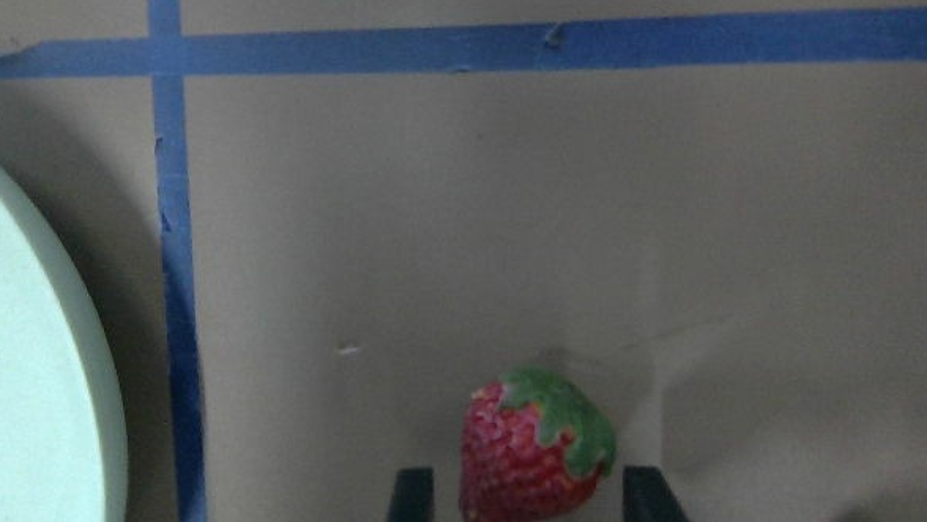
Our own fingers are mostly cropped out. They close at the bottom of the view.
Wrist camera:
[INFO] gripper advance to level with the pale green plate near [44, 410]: 0.043 meters.
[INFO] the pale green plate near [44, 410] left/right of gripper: Left.
